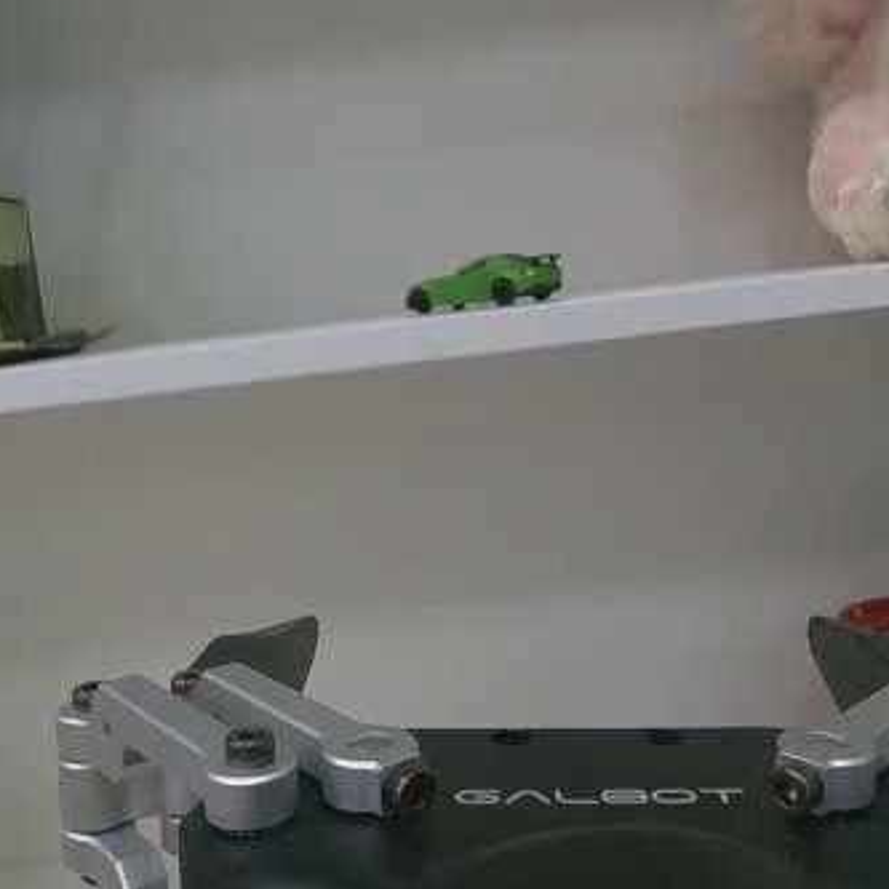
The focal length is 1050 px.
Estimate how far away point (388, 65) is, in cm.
66.8
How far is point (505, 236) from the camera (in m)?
0.683
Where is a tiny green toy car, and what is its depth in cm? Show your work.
Pixel: (484, 284)
Opposite edges: (410, 291), (561, 273)
Apparent size = √((561 − 410)² + (291 − 273)²) = 152 px
Physical size ≈ 7.8 cm
Depth = focal length × physical size / apparent size = 1050 × 7.8 / 152 = 53.9 cm
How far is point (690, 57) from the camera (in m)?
0.674
